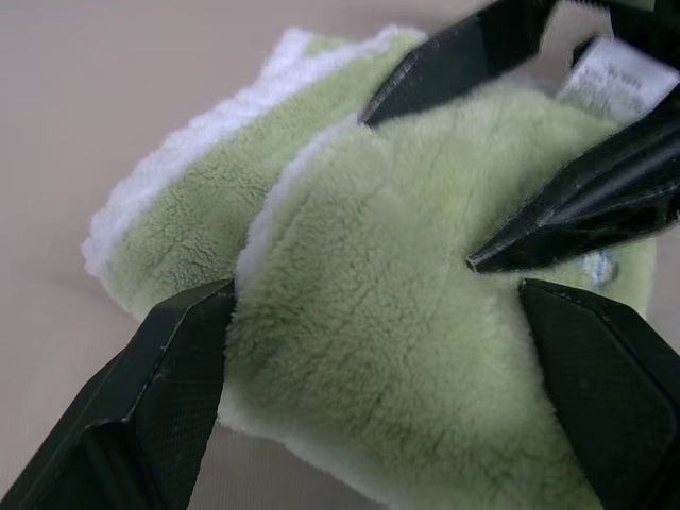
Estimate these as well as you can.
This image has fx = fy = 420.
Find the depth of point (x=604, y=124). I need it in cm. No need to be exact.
Roughly 12 centimeters.

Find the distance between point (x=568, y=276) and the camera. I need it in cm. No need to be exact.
The depth is 11 centimeters.

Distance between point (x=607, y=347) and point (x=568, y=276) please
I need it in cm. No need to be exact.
Best guess: 4 centimeters.

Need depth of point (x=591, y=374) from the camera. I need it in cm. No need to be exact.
Maybe 7 centimeters.

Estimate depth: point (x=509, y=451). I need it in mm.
77 millimeters, roughly.

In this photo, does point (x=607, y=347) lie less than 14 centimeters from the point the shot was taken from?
yes

